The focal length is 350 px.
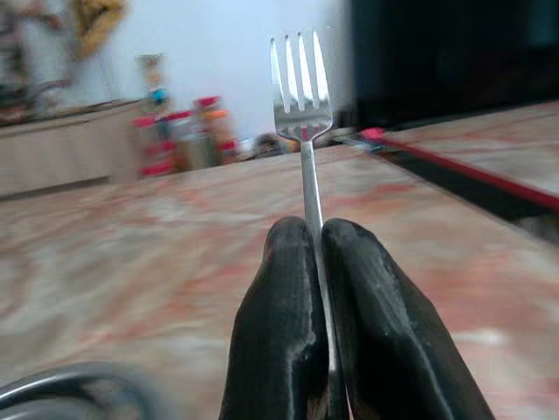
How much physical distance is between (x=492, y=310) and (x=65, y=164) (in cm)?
100.2

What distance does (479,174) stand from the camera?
572mm

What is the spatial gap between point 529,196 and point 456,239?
7.73 inches

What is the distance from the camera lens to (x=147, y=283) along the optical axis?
395mm

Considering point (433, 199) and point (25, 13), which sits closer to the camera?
point (433, 199)

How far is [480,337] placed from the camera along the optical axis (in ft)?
0.821

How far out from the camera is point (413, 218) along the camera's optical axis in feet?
1.453

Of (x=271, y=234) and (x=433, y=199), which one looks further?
(x=433, y=199)

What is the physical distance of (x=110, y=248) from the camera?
19.69 inches

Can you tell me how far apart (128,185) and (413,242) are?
2.196ft

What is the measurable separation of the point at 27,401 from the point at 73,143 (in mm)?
855

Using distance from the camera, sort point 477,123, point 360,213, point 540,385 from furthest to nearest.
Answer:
point 477,123 → point 360,213 → point 540,385

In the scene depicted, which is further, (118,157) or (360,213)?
(118,157)

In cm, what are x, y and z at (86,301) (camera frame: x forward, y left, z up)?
(37.9, 20.3, -10.4)

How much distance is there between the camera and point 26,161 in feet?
3.026

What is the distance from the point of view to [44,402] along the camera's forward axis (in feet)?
0.661

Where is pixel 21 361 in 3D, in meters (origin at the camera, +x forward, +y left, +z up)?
(0.304, 0.218, -0.135)

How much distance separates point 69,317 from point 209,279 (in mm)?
143

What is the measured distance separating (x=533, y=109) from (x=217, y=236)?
92.7cm

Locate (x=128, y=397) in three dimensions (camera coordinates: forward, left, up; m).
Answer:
(0.193, 0.081, -0.106)

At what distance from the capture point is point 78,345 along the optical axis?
0.312 metres

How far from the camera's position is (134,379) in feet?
0.671

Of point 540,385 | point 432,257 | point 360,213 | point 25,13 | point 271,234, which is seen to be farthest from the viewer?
point 25,13
